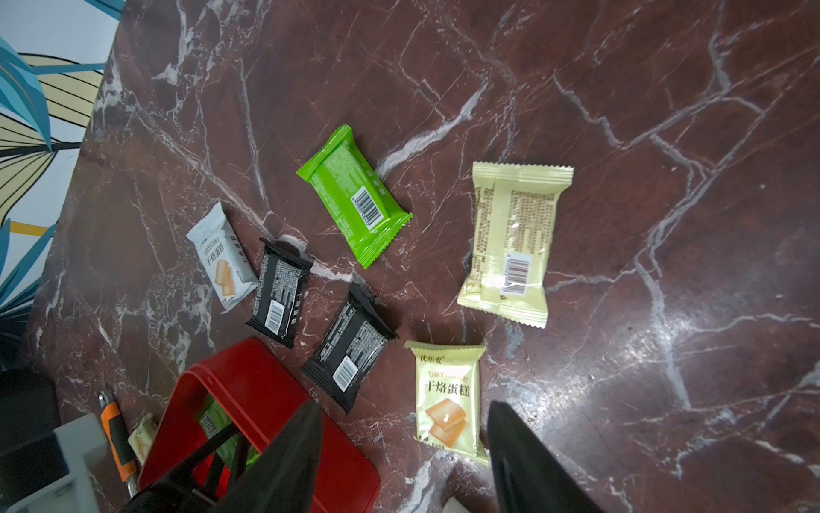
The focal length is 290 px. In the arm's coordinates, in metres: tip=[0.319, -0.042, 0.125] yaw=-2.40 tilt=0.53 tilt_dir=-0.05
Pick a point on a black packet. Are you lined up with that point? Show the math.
Black packet: at (337, 367)
Spot straight below the gripper: (468, 315)
Offset right in the picture ≈ -0.100 m
Offset up in the picture ≈ -0.050 m
Picture right, in the arm's axes = (cos(yaw), sin(yaw)) = (cos(-2.40), sin(-2.40)) = (-0.737, -0.675)
Picture up, in the arm's axes = (-sin(yaw), cos(yaw)) = (0.675, -0.737)
Move = offset right × picture right + offset up × picture up = -0.100 × (-0.737, -0.675) + (-0.050) × (0.675, -0.737) = (0.040, 0.104) m
Goal = tip + move = (0.319, -0.042) + (0.040, 0.104) = (0.359, 0.062) m
Length of the move = √(0.040² + 0.104²) = 0.111 m
Lined up (within 0.02 m)? 0.111 ≥ 0.02, so no
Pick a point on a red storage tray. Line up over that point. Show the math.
Red storage tray: at (243, 375)
Spot straight below the gripper: (468, 315)
Offset right in the picture ≈ -0.181 m
Offset up in the picture ≈ -0.062 m
Picture right, in the arm's axes = (cos(yaw), sin(yaw)) = (cos(-2.40), sin(-2.40)) = (-0.737, -0.675)
Picture up, in the arm's axes = (-sin(yaw), cos(yaw)) = (0.675, -0.737)
Move = offset right × picture right + offset up × picture up = -0.181 × (-0.737, -0.675) + (-0.062) × (0.675, -0.737) = (0.092, 0.168) m
Goal = tip + move = (0.319, -0.042) + (0.092, 0.168) = (0.411, 0.126) m
Length of the move = √(0.092² + 0.168²) = 0.192 m
Lined up to begin with (within 0.02 m)? 0.192 ≥ 0.02, so no
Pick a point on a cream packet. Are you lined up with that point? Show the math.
Cream packet: at (212, 236)
Spot straight below the gripper: (468, 315)
Offset right in the picture ≈ -0.238 m
Offset up in the picture ≈ 0.045 m
Picture right, in the arm's axes = (cos(yaw), sin(yaw)) = (cos(-2.40), sin(-2.40)) = (-0.737, -0.675)
Picture up, in the arm's axes = (-sin(yaw), cos(yaw)) = (0.675, -0.737)
Move = offset right × picture right + offset up × picture up = -0.238 × (-0.737, -0.675) + 0.045 × (0.675, -0.737) = (0.206, 0.127) m
Goal = tip + move = (0.319, -0.042) + (0.206, 0.127) = (0.525, 0.085) m
Length of the move = √(0.206² + 0.127²) = 0.242 m
Lined up (within 0.02 m)? 0.242 ≥ 0.02, so no
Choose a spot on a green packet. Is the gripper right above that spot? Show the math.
Green packet: at (368, 216)
Spot straight below the gripper: (468, 315)
Offset right in the picture ≈ -0.069 m
Offset up in the picture ≈ 0.063 m
Picture right, in the arm's axes = (cos(yaw), sin(yaw)) = (cos(-2.40), sin(-2.40)) = (-0.737, -0.675)
Picture up, in the arm's axes = (-sin(yaw), cos(yaw)) = (0.675, -0.737)
Move = offset right × picture right + offset up × picture up = -0.069 × (-0.737, -0.675) + 0.063 × (0.675, -0.737) = (0.093, 0.000) m
Goal = tip + move = (0.319, -0.042) + (0.093, 0.000) = (0.412, -0.042) m
Length of the move = √(0.093² + 0.000²) = 0.093 m
Lined up (within 0.02 m)? 0.093 ≥ 0.02, so no
